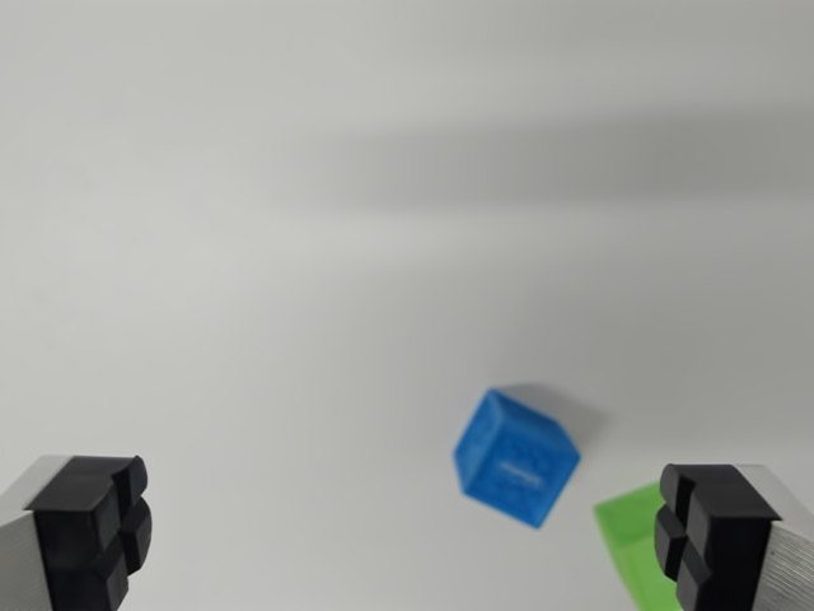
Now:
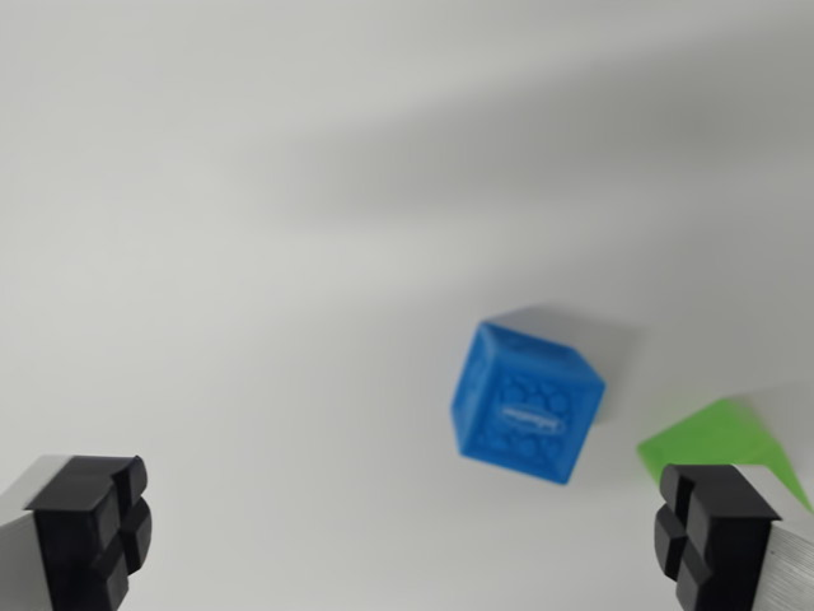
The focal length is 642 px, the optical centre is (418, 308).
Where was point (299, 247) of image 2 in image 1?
[358, 309]
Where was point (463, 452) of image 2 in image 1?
[464, 492]
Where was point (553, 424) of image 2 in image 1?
[537, 481]
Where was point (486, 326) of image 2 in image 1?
[493, 394]
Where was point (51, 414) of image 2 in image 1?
[129, 409]
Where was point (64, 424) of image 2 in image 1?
[137, 419]
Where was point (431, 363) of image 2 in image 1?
[444, 415]
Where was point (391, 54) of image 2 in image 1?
[456, 177]
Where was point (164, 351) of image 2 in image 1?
[233, 373]
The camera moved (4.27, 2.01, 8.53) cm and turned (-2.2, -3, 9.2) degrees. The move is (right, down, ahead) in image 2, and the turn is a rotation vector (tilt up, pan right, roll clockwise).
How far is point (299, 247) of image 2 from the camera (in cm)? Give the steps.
In image 1: (358, 309)
Lens distortion: small
With the camera's turn undone = (358, 309) rotated by (2.2, 3, -9.2) degrees = (391, 291)
Disparity in x = 391 - 299 = 92 px
Pixels from centre = 391 - 418 = -27 px
Depth = (focal length * move right - pixels from centre * move ahead) / disparity = (642 * 4.27 - (-27) * 8.53) / 92 = (2741.34 - (-230.31)) / 92 = 2971.65 / 92 = 32.3 cm
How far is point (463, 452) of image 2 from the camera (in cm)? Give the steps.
In image 1: (464, 492)
Lens distortion: small
With the camera's turn undone = (464, 492) rotated by (2.2, 3, -9.2) degrees = (524, 454)
Disparity in x = 524 - 463 = 61 px
Pixels from centre = 524 - 418 = 106 px
Depth = (focal length * move right - pixels from centre * move ahead) / disparity = (642 * 4.27 - 106 * 8.53) / 61 = (2741.34 - 904.18) / 61 = 1837.16 / 61 = 30.1 cm
